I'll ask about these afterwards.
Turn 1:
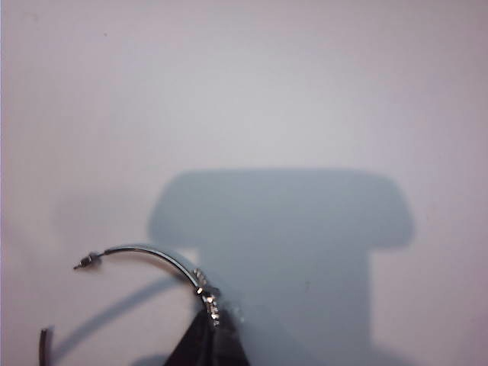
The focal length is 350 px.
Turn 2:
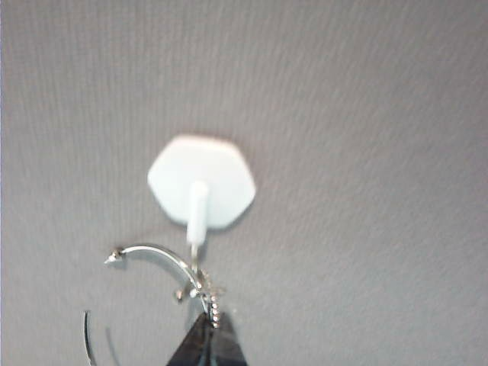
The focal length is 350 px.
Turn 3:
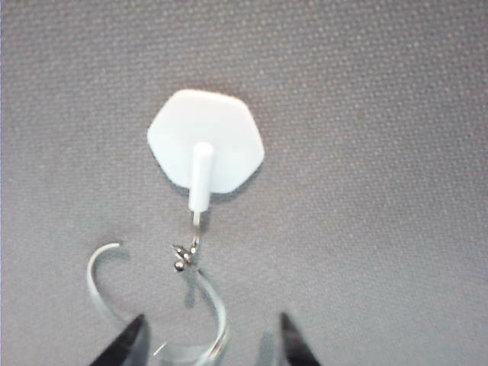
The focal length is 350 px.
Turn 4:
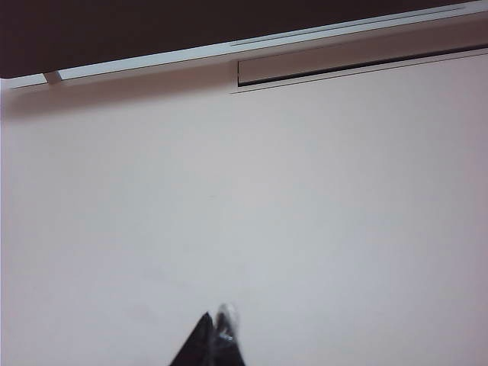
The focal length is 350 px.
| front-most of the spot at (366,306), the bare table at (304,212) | the spot at (366,306) |
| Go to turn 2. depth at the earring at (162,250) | 12 cm |
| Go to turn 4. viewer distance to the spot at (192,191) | 32 cm |
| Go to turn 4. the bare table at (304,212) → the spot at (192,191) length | 11 cm |
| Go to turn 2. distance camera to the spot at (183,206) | 11 cm |
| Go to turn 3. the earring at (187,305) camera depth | 14 cm |
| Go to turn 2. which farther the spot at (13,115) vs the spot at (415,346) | the spot at (415,346) |
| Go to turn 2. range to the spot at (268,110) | 9 cm |
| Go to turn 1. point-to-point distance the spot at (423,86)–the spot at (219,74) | 7 cm |
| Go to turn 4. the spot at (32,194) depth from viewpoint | 35 cm |
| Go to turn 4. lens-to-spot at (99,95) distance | 53 cm |
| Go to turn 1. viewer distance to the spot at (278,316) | 10 cm |
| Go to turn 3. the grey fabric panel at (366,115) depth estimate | 9 cm |
